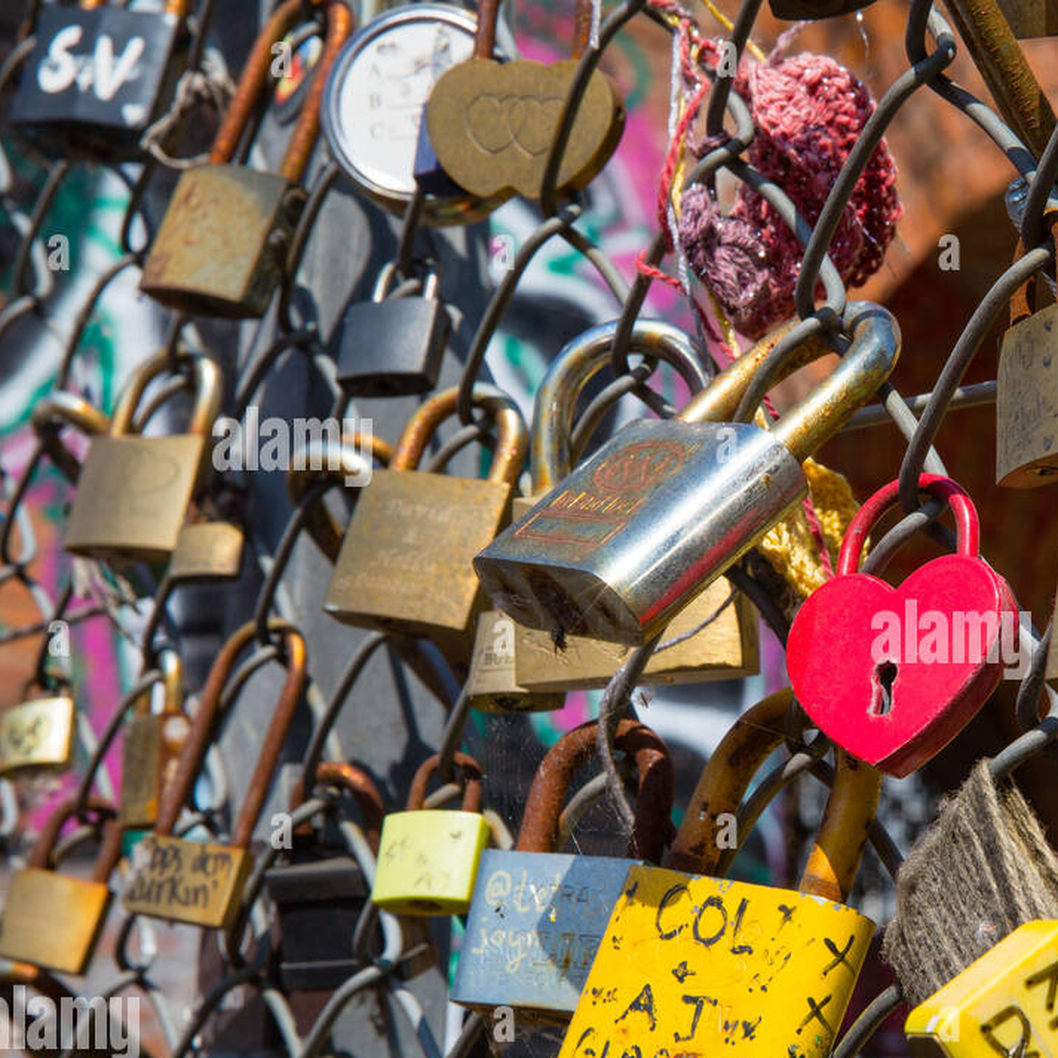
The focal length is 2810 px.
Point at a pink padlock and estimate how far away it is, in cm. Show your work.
Pixel: (901, 646)
Opposite edges: (852, 753), (968, 499)
Apparent size = √((968 - 852)² + (753 - 499)²) = 279 px
Physical size ≈ 5.6 cm
Distance from the camera = focal length · physical size / apparent size = 2810 · 5.6 / 279 = 56.4 cm
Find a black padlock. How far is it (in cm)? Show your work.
Pixel: (392, 342)
Opposite edges: (347, 393), (435, 275)
Apparent size = √((435 - 347)² + (393 - 275)²) = 147 px
Physical size ≈ 4.4 cm
Distance from the camera = focal length · physical size / apparent size = 2810 · 4.4 / 147 = 84.1 cm
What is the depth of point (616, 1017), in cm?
58.8
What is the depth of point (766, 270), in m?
0.685
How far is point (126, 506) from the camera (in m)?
0.958
